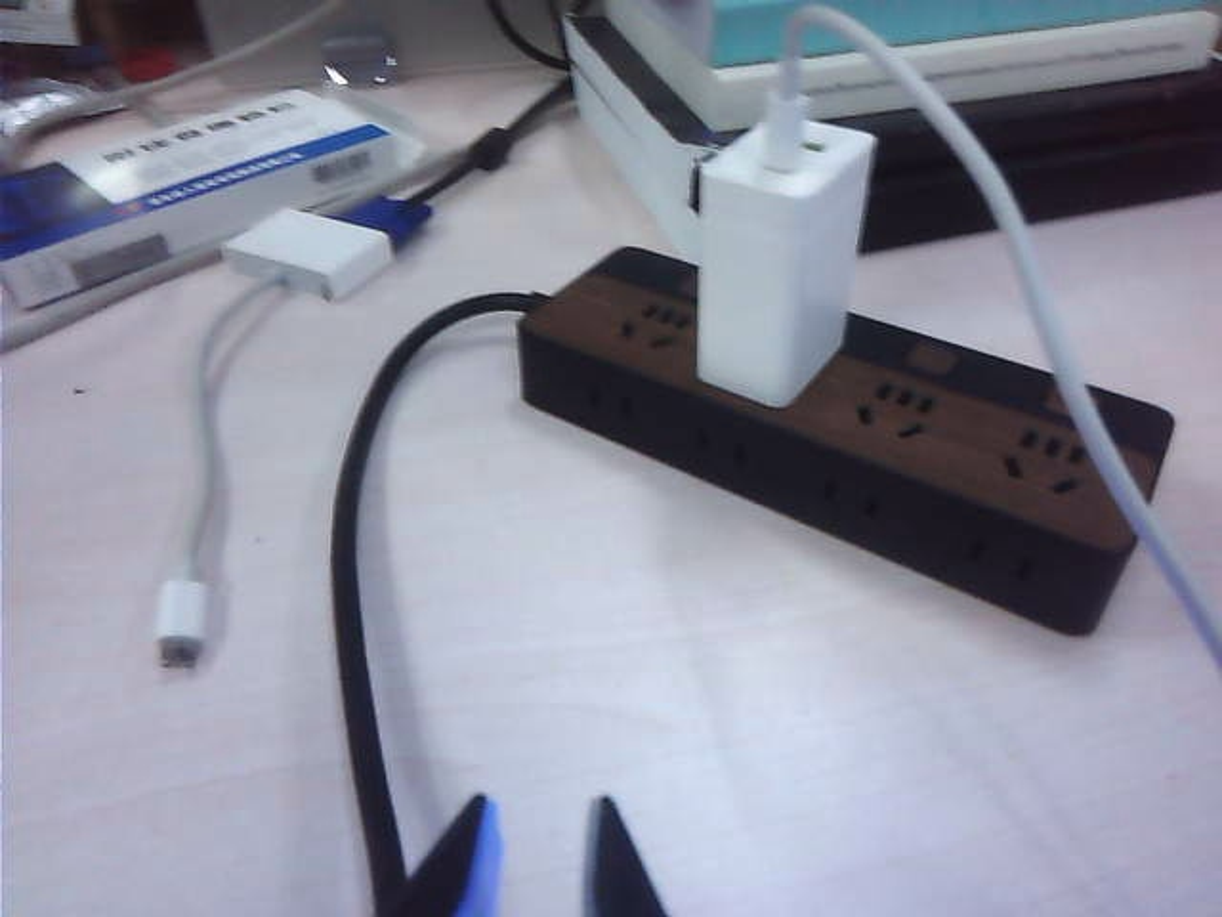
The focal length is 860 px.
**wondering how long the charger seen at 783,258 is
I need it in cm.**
~8.4 centimetres.

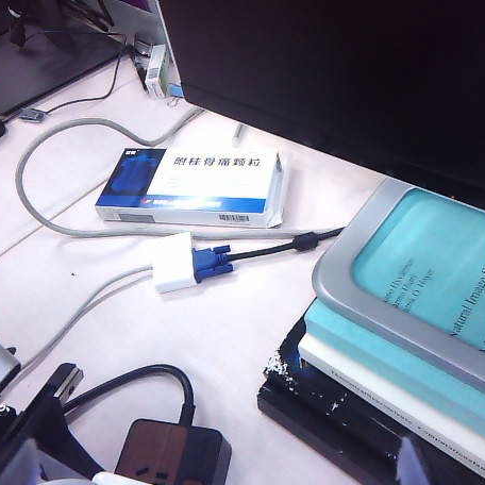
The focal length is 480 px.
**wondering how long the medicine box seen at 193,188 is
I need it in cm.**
~20.2 centimetres.

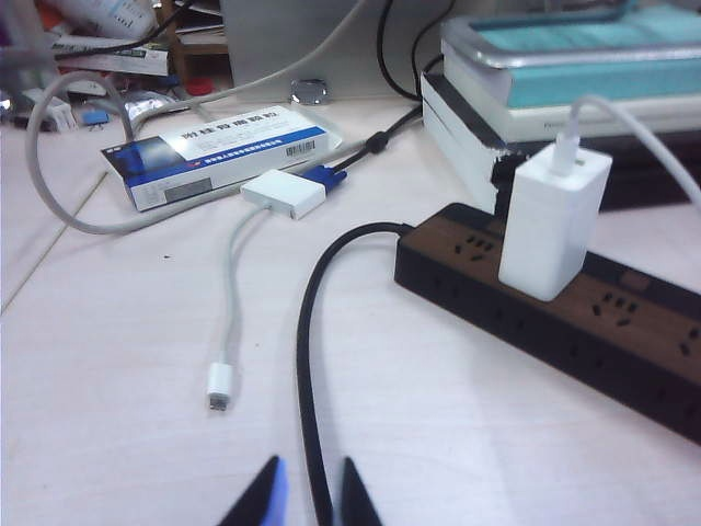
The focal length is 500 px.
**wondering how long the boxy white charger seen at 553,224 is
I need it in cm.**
~8.3 centimetres.

